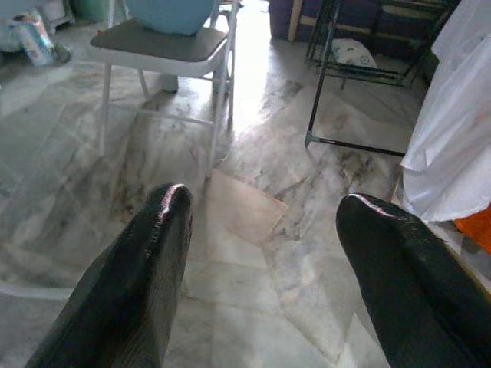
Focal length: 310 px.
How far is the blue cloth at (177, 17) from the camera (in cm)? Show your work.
Real size ≈ 22.7 cm
Endpoints: (133, 17), (207, 17)
Size in the image = 207 − 133 = 74 px
Depth = focal length × real size / size in the image = 310 × 22.7 / 74 = 95.1 cm
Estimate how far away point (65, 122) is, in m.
1.20
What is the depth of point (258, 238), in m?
0.93
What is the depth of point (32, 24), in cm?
139.2
